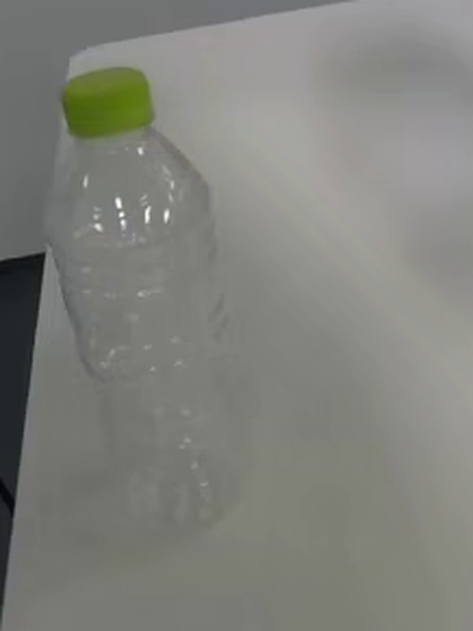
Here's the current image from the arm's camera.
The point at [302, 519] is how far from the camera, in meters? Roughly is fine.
0.39
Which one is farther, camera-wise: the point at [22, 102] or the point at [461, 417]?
point at [22, 102]
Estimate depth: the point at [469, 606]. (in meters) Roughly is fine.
0.34
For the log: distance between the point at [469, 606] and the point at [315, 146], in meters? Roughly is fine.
0.47
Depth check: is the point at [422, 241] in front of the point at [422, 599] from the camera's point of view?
nope
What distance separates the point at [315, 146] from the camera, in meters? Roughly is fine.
0.73
